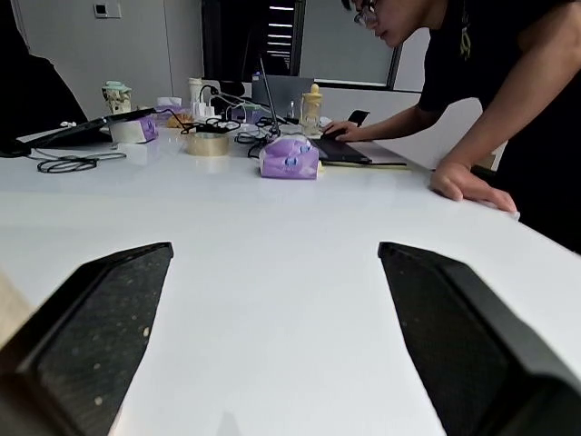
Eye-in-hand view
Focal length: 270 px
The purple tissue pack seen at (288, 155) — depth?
548 millimeters
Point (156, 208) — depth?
400 millimeters
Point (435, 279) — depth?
69 millimeters
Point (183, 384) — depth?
168 millimeters
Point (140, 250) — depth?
84 millimeters
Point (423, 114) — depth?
843 millimeters
